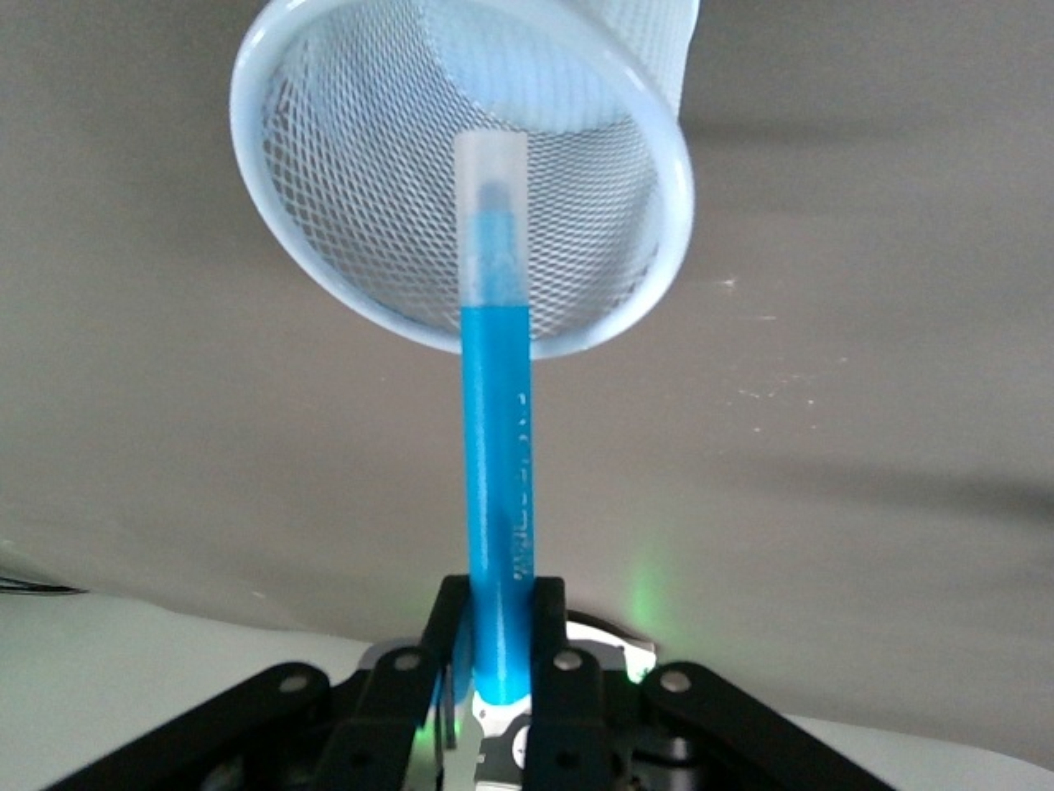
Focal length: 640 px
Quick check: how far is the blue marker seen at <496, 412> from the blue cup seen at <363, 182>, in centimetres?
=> Roughly 7 centimetres.
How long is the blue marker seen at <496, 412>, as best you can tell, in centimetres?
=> It's about 13 centimetres long.
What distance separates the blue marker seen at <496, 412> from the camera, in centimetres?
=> Close to 14 centimetres.
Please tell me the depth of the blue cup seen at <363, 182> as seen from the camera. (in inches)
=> Depth: 6 inches.
